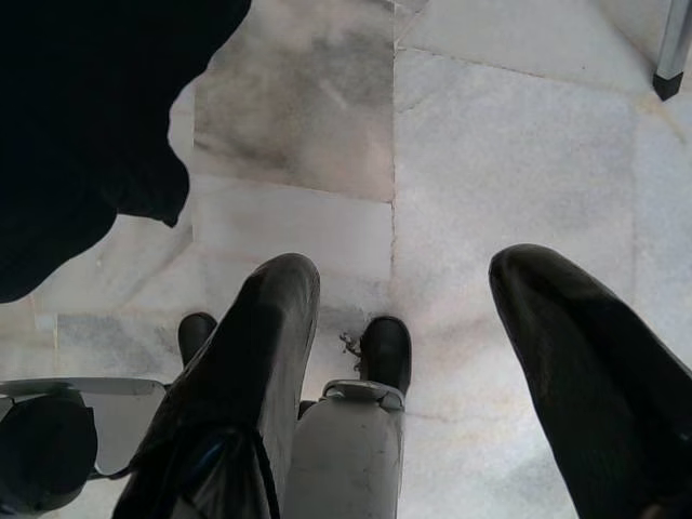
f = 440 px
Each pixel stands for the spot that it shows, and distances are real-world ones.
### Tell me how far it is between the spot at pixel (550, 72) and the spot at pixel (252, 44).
0.432 meters

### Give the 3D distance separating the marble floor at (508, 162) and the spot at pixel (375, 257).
0.228 meters

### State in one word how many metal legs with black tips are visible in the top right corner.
One

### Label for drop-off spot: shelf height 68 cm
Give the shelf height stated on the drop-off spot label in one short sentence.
The shelf height is 68 cm.

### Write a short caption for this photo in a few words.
Looking down at a stone floor

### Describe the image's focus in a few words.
Slightly soft and grainy

